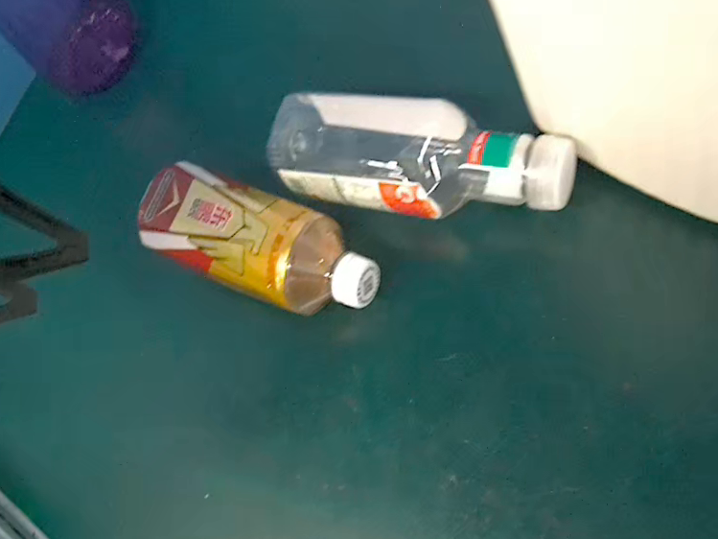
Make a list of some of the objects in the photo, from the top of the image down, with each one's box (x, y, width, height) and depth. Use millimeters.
clear plastic bottle: [267, 93, 310, 126]; 408 mm
clear plastic bottle: [139, 163, 241, 153]; 413 mm

